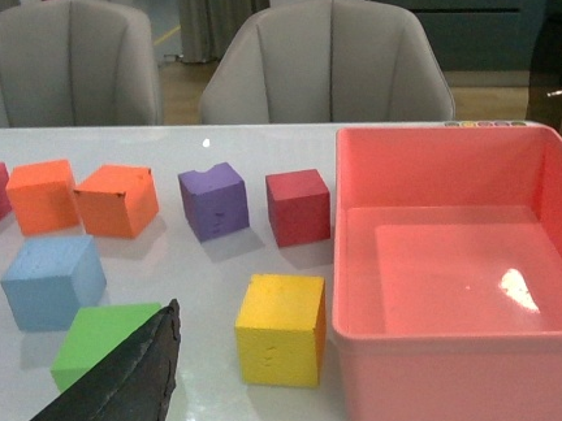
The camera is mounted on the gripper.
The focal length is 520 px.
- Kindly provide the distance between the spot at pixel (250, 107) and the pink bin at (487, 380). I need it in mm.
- 801 mm or so.
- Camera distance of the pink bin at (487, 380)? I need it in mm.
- Approximately 322 mm.
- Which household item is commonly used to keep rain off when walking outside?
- An umbrella
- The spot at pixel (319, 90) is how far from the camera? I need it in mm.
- Around 1070 mm.
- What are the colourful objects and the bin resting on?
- A white tabletop
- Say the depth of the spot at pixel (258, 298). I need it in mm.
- 408 mm from the camera.
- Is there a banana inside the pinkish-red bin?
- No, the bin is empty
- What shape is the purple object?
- The purple object is shaped like a cube.
